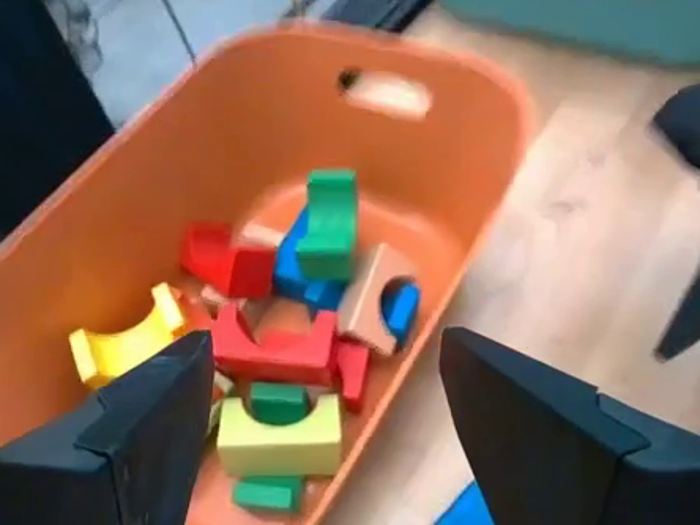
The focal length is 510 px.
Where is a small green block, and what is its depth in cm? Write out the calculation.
Pixel: (265, 494)
Edges: (234, 494), (301, 494)
Span in the image = 301 - 234 = 67 px
Real span: about 3.3 cm
Distance = focal length * real span / span in the image = 510 * 3.3 / 67 = 25.1 cm
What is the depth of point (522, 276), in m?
0.313
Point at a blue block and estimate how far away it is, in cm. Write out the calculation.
Pixel: (402, 300)
Edges: (400, 287), (400, 346)
Span in the image = 346 - 287 = 59 px
Real span: about 3.3 cm
Distance = focal length * real span / span in the image = 510 * 3.3 / 59 = 28.5 cm
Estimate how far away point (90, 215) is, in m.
0.282
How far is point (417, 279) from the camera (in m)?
0.295
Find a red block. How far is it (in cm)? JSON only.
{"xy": [234, 267], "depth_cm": 29.0}
